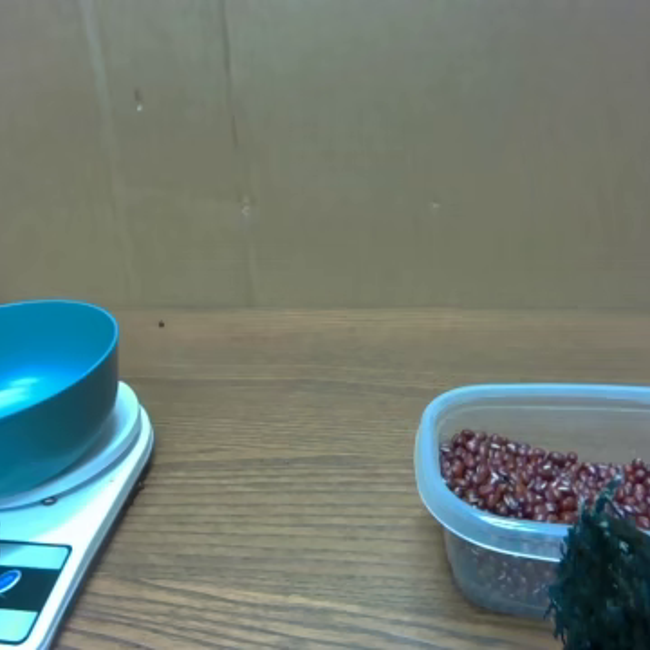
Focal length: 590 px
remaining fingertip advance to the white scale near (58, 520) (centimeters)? The white scale near (58, 520): 18.7 centimeters.
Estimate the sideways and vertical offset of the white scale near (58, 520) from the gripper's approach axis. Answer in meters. You'd move 0.132 meters to the left and 0.174 meters down.
